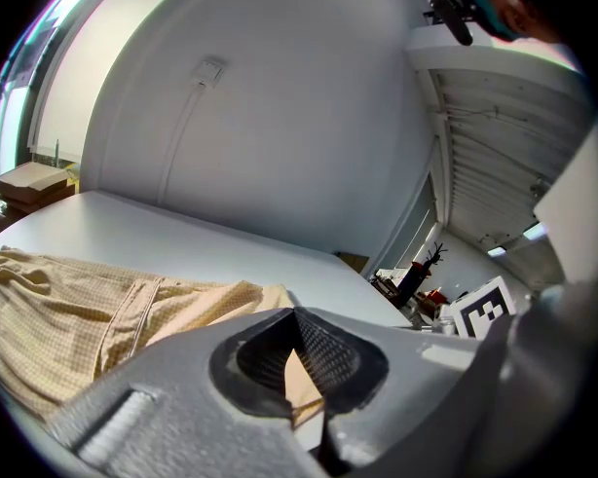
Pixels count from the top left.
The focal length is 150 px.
Q1. Please tell me the depth of the spot at pixel (338, 131) as seen from the camera. Use cm. No need to be exact.
A1. 62 cm.

Q2. Please tell me the depth of the spot at pixel (210, 230) as seen from the camera. Use cm. No need to be exact.
A2. 44 cm.

Q3. Please tell me the depth of the spot at pixel (412, 165) as seen from the camera. Use cm. No need to be exact.
A3. 114 cm.

Q4. Please tell me the depth of the spot at pixel (408, 312) as seen from the camera. Use cm. No need to be exact.
A4. 332 cm.

Q5. Please tell me the depth of the spot at pixel (269, 225) as seen from the camera. Use cm. No need to be exact.
A5. 68 cm.

